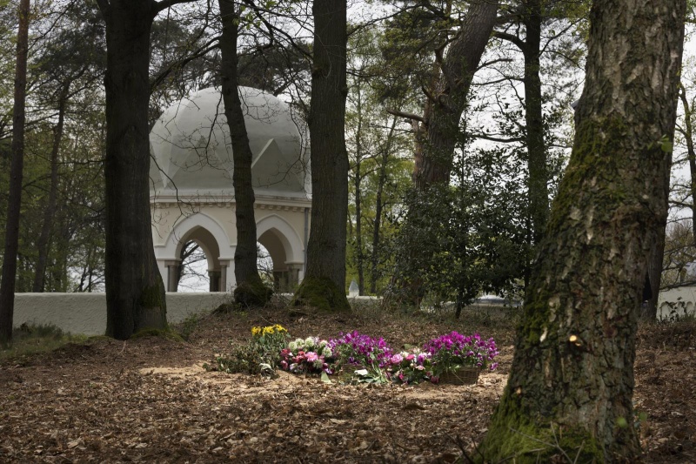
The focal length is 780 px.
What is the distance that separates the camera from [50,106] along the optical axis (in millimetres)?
24719

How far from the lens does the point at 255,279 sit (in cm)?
1429

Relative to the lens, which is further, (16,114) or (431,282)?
(16,114)

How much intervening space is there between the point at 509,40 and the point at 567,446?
16893 mm

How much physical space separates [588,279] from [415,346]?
6027mm

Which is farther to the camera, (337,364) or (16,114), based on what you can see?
(16,114)

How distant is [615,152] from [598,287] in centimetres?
61

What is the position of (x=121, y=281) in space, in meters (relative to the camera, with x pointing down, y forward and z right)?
(0.60, 9.51, -2.75)

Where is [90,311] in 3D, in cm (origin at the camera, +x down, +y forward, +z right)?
(180, 1781, -587)

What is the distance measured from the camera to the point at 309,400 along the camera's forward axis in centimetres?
620

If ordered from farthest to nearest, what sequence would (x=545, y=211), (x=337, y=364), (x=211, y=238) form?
(x=211, y=238) → (x=545, y=211) → (x=337, y=364)

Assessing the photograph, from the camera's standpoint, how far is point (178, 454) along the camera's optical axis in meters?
4.41

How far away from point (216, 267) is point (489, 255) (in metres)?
18.8

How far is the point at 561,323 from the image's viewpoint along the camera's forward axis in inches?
132

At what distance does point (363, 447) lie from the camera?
4.33 metres

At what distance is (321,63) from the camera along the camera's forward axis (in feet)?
42.4

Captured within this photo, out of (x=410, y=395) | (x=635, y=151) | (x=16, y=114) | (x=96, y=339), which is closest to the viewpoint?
(x=635, y=151)

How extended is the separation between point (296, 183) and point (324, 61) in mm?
14372

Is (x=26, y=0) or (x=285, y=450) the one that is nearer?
(x=285, y=450)

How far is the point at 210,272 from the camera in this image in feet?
99.9

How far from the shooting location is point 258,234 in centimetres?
2698

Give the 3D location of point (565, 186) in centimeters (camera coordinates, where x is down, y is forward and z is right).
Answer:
(-21, 357, 99)

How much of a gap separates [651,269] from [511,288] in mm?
2768
